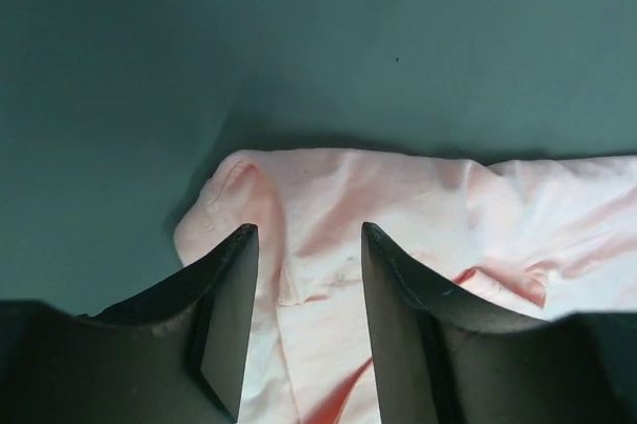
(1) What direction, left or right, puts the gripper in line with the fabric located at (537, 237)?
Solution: My answer: right.
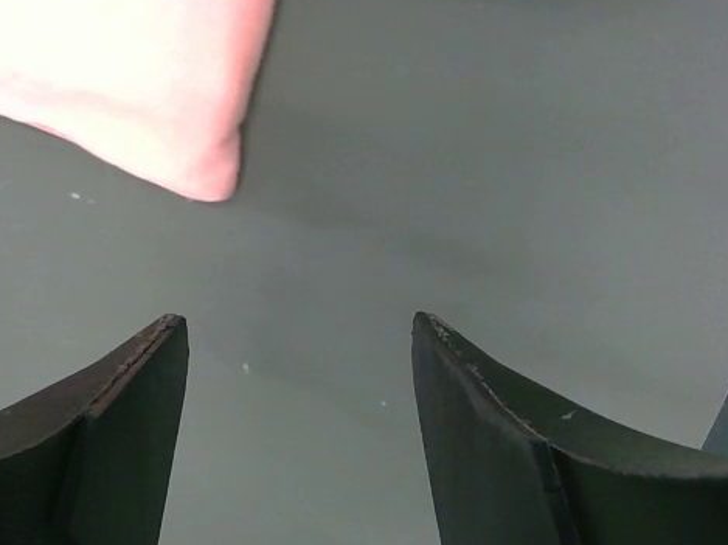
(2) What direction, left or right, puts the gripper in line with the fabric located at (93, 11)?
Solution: My answer: left.
